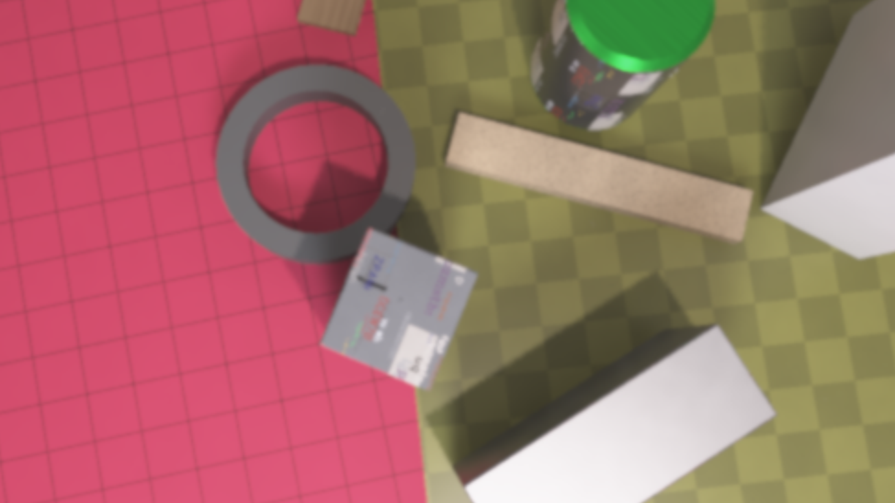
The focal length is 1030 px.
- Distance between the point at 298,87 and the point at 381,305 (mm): 166
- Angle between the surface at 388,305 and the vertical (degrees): 90
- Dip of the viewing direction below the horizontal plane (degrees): 83
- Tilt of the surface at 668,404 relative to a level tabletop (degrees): 0
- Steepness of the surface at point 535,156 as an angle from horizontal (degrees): 0
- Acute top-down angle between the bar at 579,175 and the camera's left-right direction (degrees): 15
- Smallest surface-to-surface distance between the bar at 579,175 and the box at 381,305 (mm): 61
